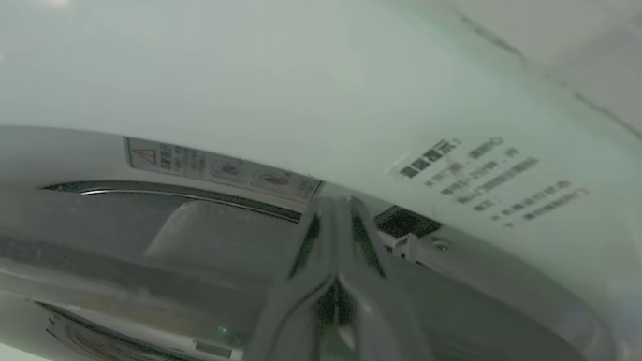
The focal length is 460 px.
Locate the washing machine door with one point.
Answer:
[16,263]

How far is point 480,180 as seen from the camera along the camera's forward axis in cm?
13.2

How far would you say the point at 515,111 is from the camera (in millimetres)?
110

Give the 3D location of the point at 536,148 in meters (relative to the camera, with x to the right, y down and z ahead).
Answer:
(0.056, -0.009, 0.118)

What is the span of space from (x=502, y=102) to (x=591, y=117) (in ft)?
0.075

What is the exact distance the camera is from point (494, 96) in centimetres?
10.7

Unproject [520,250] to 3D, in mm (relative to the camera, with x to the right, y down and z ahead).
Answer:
(68, 23, 154)

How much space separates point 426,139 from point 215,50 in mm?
58

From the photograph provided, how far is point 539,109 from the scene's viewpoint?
10.8 centimetres

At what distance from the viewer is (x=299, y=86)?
115 millimetres

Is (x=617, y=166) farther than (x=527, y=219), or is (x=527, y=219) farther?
(x=527, y=219)

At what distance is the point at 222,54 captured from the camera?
0.367 ft

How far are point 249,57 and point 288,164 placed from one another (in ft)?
0.120

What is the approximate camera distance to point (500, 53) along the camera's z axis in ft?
0.330

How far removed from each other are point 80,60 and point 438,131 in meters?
0.096

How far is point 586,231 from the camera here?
0.143 m
